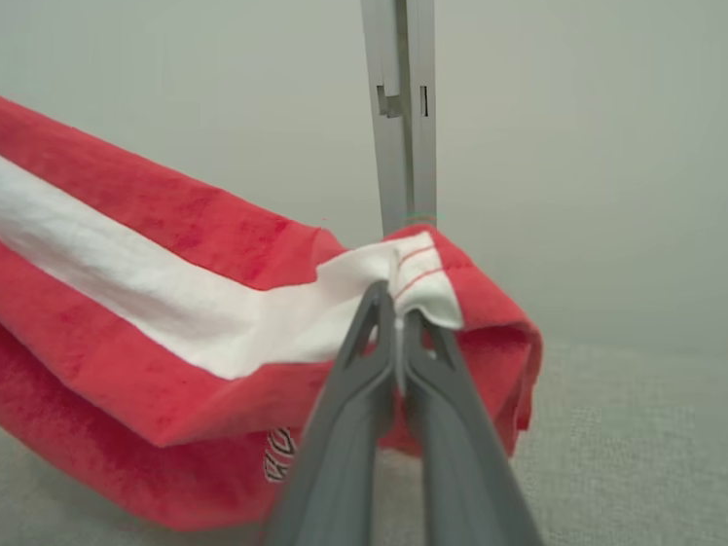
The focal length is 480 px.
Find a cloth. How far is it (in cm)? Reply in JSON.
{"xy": [122, 306], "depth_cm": 16.1}
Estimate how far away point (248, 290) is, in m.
0.163
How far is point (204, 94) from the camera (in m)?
0.673
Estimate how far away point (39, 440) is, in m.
0.175
